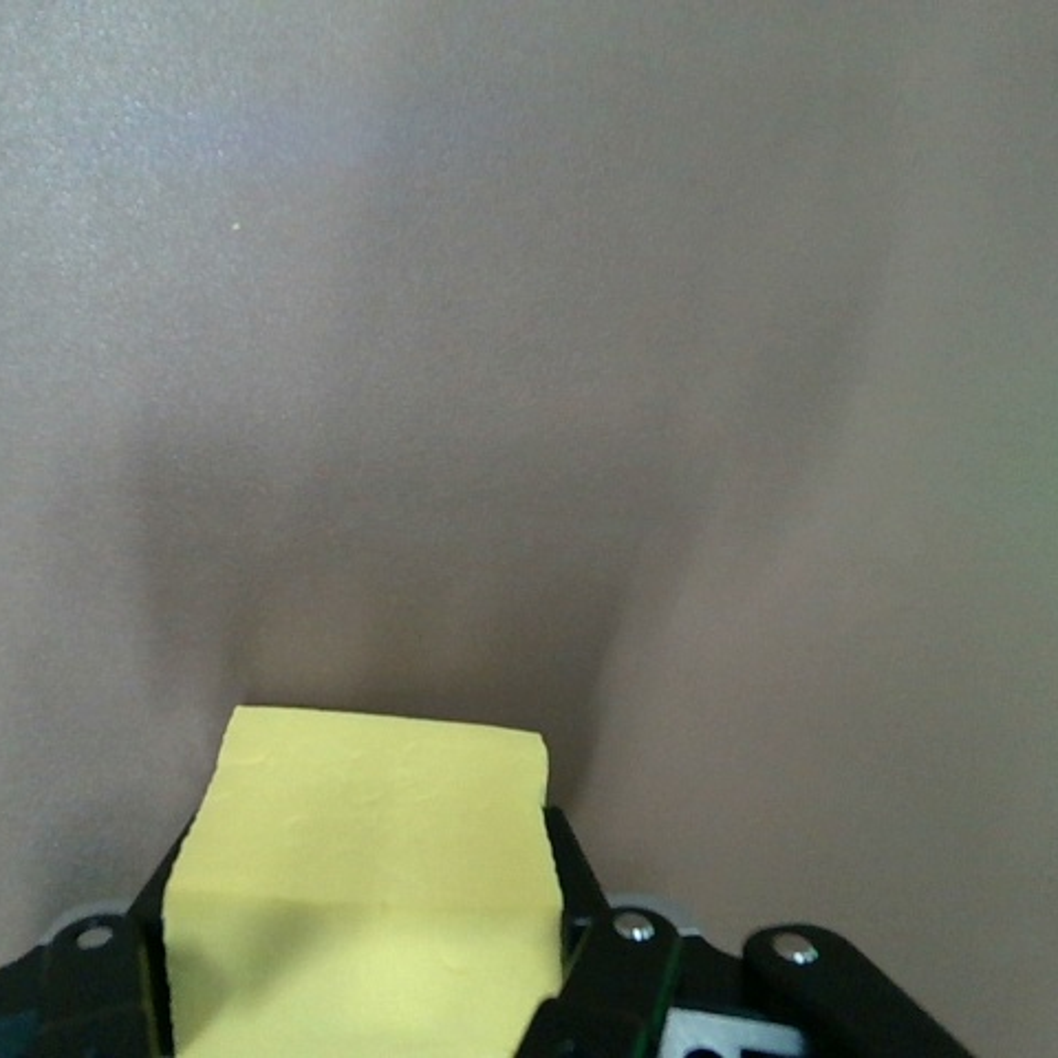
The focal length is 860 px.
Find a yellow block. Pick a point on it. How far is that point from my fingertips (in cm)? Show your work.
Where the fingertips would meet: pixel (380, 843), depth ≈ 16.4 cm
Yellow block: pixel (360, 904), depth ≈ 11.2 cm
Forward = object depth - fingertip depth = 11.2 - 16.4 = -5.2 cm
Right of the fingertips ≈ 0.1 cm
Down from the fingertips ≈ -1.1 cm
Distance = √(forward² + right² + down²) = √((-5.2)² + 0.1² + (-1.1)²) = 5.3 cm
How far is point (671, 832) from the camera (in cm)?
20.0
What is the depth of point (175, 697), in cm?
17.1
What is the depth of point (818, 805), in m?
0.208
